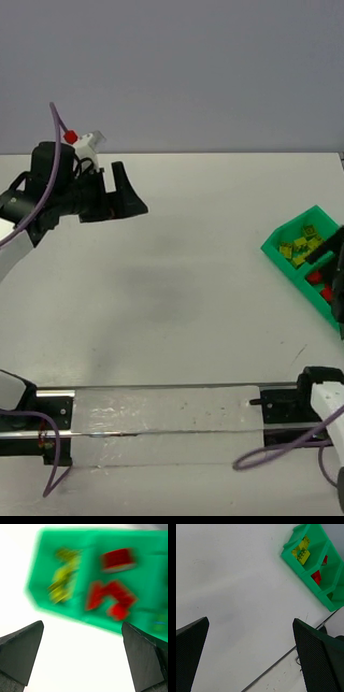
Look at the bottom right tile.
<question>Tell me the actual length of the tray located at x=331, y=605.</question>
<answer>0.379 metres.</answer>
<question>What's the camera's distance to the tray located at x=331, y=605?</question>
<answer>0.627 metres.</answer>
